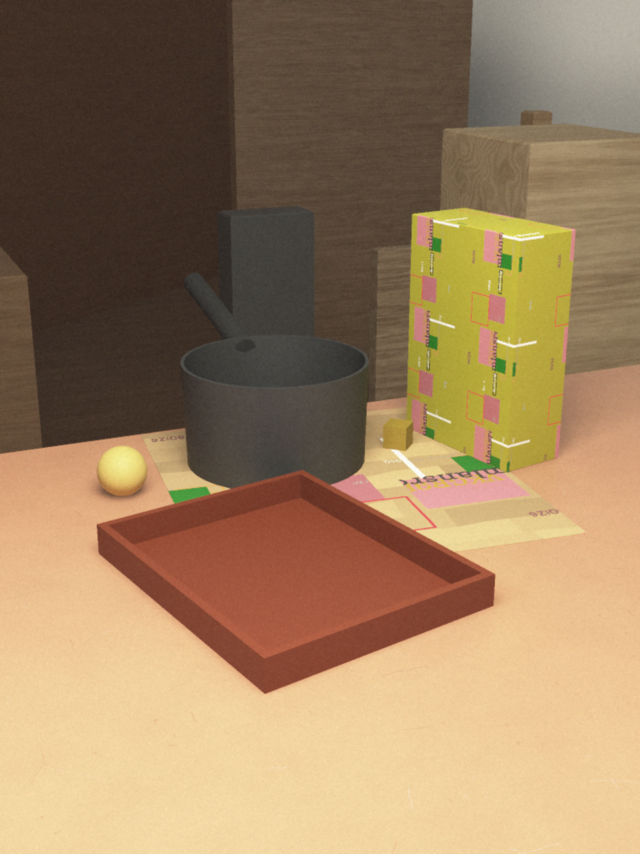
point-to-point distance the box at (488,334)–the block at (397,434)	13 cm.
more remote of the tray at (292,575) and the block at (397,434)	The block.
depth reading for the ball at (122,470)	95 cm.
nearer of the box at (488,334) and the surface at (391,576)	The surface at (391,576).
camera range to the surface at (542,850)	56 cm.
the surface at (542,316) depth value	99 cm.
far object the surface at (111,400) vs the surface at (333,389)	The surface at (111,400).
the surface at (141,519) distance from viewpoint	87 cm.
